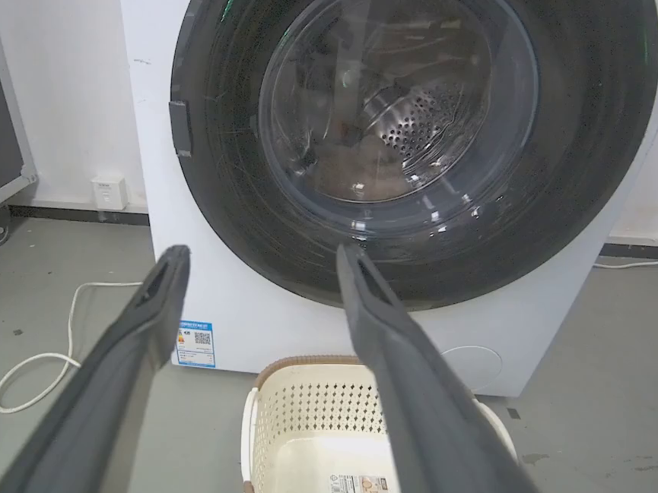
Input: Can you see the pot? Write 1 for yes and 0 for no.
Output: 0
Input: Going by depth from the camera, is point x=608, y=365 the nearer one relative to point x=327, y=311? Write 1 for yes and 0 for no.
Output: 0
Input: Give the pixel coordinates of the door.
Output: x=589, y=143
